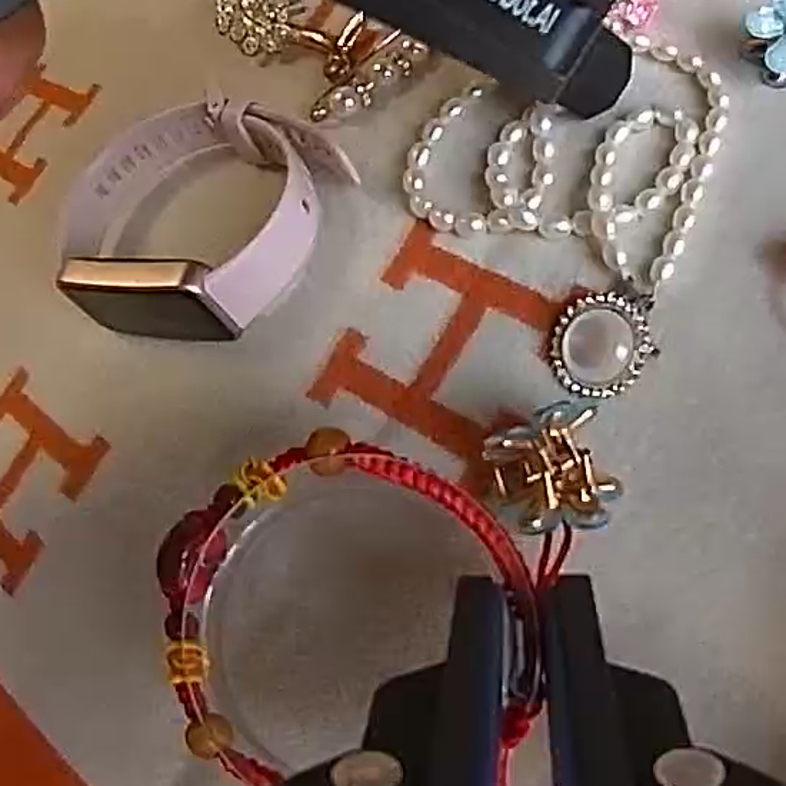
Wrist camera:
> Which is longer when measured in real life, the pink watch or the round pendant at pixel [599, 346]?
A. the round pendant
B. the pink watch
B.
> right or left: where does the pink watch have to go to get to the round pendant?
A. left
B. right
B.
